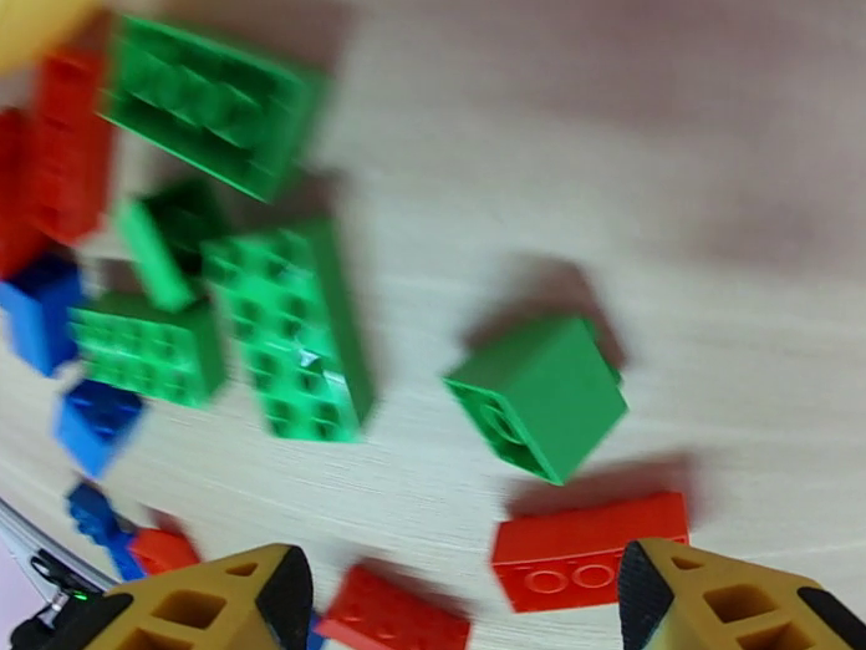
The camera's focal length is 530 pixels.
> Determine the lateral and vertical displacement of the end effector required to align it with the green legos @ (290, 331) in the gripper's own frame. Use centimetres. No need to be exact.
5 cm left and 2 cm up
> Determine the lateral and vertical displacement of the end effector required to align it with the red legos @ (35, 171) in the gripper's own frame. Use centimetres. No need to be exact.
15 cm left and 7 cm up
> What's the forward offset of the green legos @ (290, 331) from the fingertips along the tool axis in centimetres? No need to be exact.
6 cm
> Given the gripper's current pointing direction, how far ahead of the fingertips is the red legos @ (35, 171) in centimetres? No need to be exact.
8 cm
